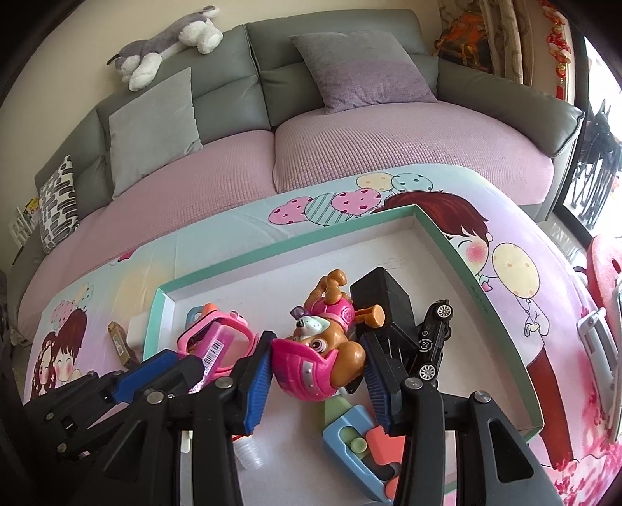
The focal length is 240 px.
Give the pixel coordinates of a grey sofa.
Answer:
[285, 55]

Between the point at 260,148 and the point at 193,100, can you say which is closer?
the point at 260,148

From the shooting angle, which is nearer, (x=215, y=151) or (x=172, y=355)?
(x=172, y=355)

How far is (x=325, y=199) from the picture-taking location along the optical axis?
30.4 centimetres

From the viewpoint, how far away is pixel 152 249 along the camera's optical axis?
33.0 cm

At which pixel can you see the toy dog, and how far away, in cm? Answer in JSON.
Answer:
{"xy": [322, 343], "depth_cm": 10.3}

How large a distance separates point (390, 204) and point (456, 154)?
0.878 feet

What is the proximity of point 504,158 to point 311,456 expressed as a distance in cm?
64.1

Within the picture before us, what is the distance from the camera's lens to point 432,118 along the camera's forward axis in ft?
1.547

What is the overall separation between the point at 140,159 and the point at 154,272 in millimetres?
609

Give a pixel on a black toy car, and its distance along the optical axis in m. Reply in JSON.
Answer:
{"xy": [435, 334], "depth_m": 0.137}

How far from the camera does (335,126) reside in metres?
0.491

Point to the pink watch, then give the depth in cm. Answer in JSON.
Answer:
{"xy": [218, 334], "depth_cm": 16.8}

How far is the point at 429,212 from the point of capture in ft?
0.805

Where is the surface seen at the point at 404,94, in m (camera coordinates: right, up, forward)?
(0.293, 0.589, 0.578)

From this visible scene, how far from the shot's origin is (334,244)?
234 mm

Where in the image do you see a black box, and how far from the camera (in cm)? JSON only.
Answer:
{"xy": [383, 295], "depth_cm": 14.3}

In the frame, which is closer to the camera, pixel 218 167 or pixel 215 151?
pixel 218 167

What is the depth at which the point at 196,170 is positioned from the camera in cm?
52.0

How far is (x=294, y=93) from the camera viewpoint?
0.662 metres

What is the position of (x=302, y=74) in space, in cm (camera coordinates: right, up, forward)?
(-4.6, 70.7, 62.5)

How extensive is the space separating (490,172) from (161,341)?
61.6 centimetres
